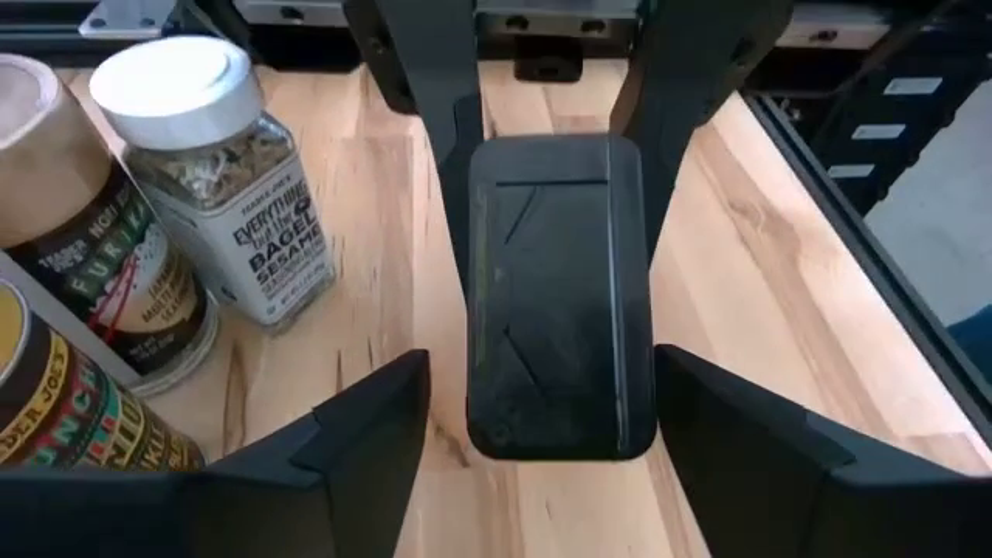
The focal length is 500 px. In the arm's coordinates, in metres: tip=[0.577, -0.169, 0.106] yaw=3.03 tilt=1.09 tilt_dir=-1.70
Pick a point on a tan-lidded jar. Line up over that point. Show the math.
Tan-lidded jar: pixel (84, 237)
Where the gripper would land: (546, 371)
Error right in the picture ≈ -0.130 m
Error up in the picture ≈ 0.046 m
Picture right, in the arm's axes = (cos(yaw), sin(yaw)) = (cos(3.03), sin(3.03)) = (-0.994, 0.111)
Picture up, in the arm's axes = (-sin(yaw), cos(yaw)) = (-0.111, -0.994)
Move = error right · picture right + error up · picture up = -0.130 · (-0.994, 0.111) + 0.046 · (-0.111, -0.994) = (0.124, -0.060) m
Target = tip + move = (0.577, -0.169) + (0.124, -0.060) = (0.701, -0.229) m
Length of the move = √(0.124² + (-0.060)²) = 0.138 m
Lined up before moving (within 0.02 m)? 0.138 ≥ 0.02, so no
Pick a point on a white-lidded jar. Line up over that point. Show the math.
White-lidded jar: pixel (211, 157)
Where the gripper would land: (546, 371)
Error right in the picture ≈ -0.099 m
Error up in the picture ≈ 0.071 m
Picture right, in the arm's axes = (cos(yaw), sin(yaw)) = (cos(3.03), sin(3.03)) = (-0.994, 0.111)
Picture up, in the arm's axes = (-sin(yaw), cos(yaw)) = (-0.111, -0.994)
Move = error right · picture right + error up · picture up = -0.099 · (-0.994, 0.111) + 0.071 · (-0.111, -0.994) = (0.091, -0.082) m
Target = tip + move = (0.577, -0.169) + (0.091, -0.082) = (0.668, -0.251) m
Length of the move = √(0.091² + (-0.082)²) = 0.122 m
Lined up before moving (within 0.02 m)? 0.122 ≥ 0.02, so no
